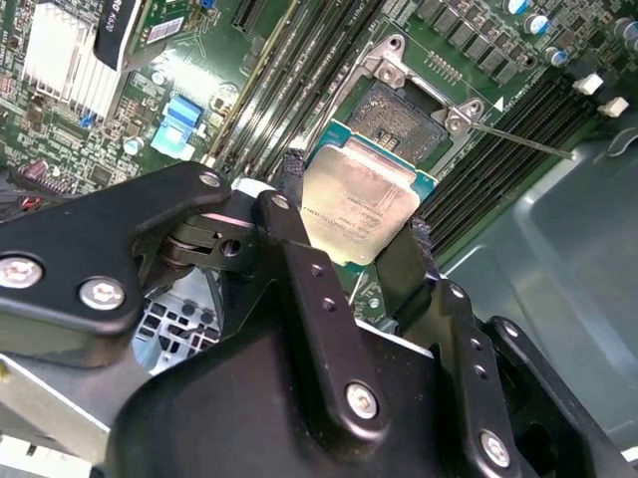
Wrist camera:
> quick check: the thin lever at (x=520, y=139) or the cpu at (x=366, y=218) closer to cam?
That's the cpu.
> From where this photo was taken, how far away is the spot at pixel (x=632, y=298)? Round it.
It's about 6 inches away.
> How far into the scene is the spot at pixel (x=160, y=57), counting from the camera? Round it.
It's about 8 inches away.
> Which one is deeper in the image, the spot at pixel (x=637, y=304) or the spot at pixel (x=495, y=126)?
The spot at pixel (x=495, y=126) is the more distant one.
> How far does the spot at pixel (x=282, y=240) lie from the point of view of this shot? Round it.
It's 4 inches away.
